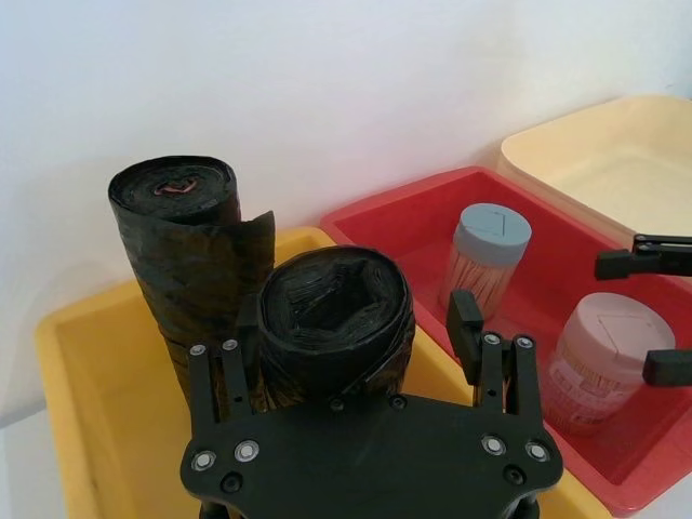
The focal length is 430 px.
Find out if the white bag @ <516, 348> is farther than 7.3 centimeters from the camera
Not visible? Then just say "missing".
missing

